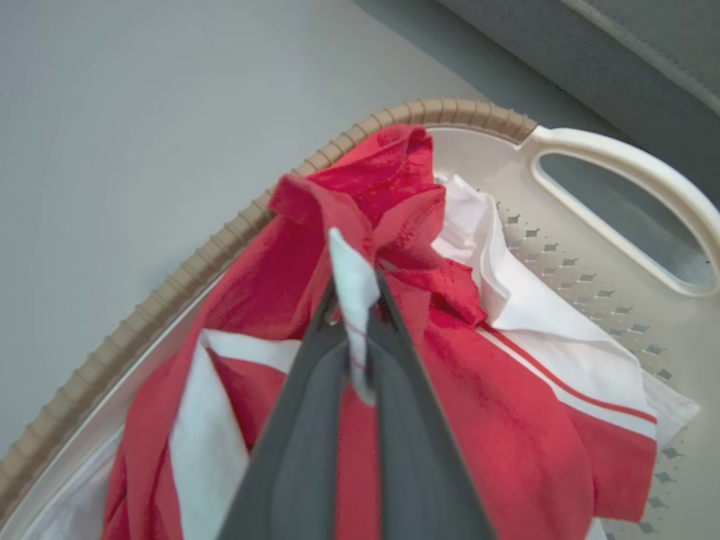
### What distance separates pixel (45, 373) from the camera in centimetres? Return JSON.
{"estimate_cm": 24.6}

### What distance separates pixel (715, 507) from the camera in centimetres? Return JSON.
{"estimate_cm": 15.9}

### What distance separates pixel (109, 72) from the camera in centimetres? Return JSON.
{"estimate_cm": 31.5}

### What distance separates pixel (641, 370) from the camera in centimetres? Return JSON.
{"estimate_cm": 19.7}

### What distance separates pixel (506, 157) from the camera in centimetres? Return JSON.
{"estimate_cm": 18.0}

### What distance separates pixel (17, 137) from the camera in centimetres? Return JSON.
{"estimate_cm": 28.6}

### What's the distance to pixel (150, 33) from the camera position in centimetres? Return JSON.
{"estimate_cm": 33.2}

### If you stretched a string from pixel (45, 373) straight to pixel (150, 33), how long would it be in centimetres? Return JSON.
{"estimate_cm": 31.8}

